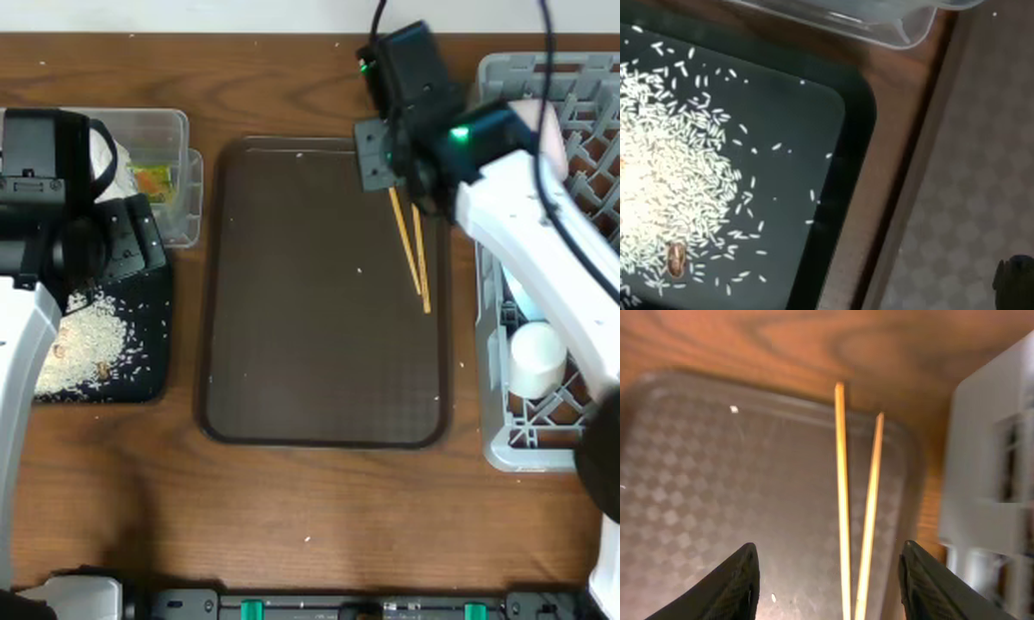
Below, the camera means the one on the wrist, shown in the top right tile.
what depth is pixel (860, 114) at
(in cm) around 27.9 cm
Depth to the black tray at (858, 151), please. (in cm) around 27.8 cm
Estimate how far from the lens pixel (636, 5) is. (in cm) around 26.1 cm
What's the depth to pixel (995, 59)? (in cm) around 29.7 cm
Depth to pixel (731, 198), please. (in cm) around 28.3 cm
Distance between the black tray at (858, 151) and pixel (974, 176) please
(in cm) around 7.8 cm
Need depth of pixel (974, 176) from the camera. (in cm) around 30.1 cm
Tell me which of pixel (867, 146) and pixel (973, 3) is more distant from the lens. pixel (867, 146)
